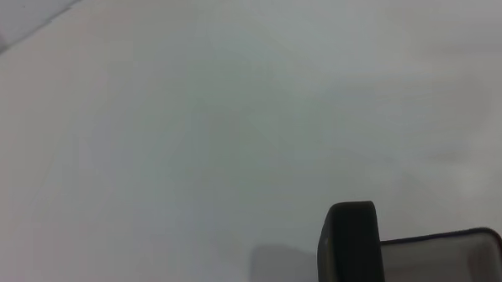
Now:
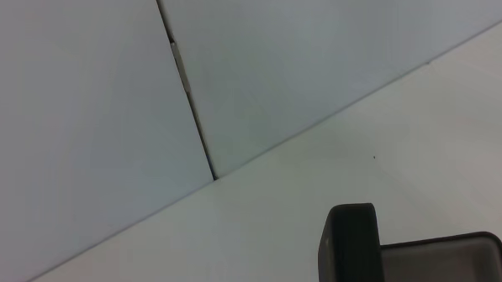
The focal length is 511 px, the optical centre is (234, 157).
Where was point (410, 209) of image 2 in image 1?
[223, 81]
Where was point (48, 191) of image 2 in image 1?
out of view
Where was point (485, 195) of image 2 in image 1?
[307, 52]
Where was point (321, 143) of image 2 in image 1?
[117, 5]
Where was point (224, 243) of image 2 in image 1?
out of view
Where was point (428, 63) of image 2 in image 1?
out of view
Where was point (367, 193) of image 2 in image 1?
[174, 66]
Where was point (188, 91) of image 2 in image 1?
out of view
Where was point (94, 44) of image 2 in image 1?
out of view
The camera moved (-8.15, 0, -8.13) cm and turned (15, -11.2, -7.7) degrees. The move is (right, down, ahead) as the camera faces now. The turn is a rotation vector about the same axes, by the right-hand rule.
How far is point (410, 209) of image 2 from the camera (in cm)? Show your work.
Same point in image 1: (223, 81)
Lens distortion: small
With the camera's turn undone = (223, 81) rotated by (-15, 11.2, 7.7) degrees = (325, 222)
Disparity in x = 325 - 410 = -85 px
Pixels from centre = 325 - 234 = 91 px
Depth = (focal length * move right - pixels from centre * move ahead) / disparity = (511 * (-8.15) - 91 * (-8.13)) / (-85) = (-4164.65 - (-739.83)) / (-85) = -3424.82 / (-85) = 40.3 cm
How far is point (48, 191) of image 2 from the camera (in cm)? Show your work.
Same point in image 1: out of view, so can't triangulate
Depth by eye: about 37.6 cm
